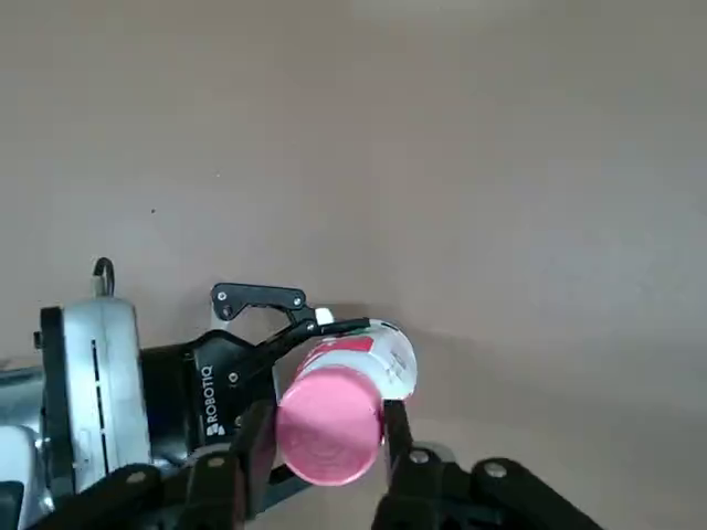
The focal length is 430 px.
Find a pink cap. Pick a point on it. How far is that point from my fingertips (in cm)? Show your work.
Where the fingertips would meet: at (331, 416), depth: about 15.6 cm
Pink cap: at (329, 427), depth: about 15.1 cm
Forward = object depth - fingertip depth = 15.1 - 15.6 = -0.5 cm
Right of the fingertips: about 0.0 cm
Down from the fingertips: about 0.2 cm
Distance = sqrt(forward^2 + right^2 + down^2) = sqrt((-0.5)^2 + 0.0^2 + 0.2^2) = 0.5 cm
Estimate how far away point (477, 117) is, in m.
0.347
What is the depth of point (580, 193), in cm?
33.3
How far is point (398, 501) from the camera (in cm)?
8.4
